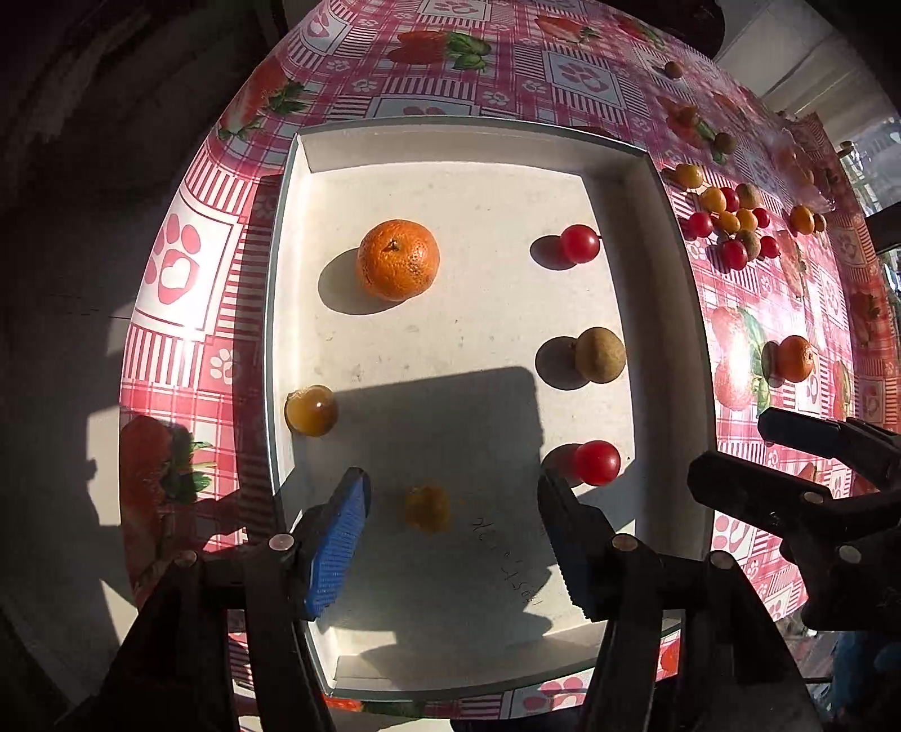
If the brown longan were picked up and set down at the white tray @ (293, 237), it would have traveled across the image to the left.
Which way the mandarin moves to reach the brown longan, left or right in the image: right.
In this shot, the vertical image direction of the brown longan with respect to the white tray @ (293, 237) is down.
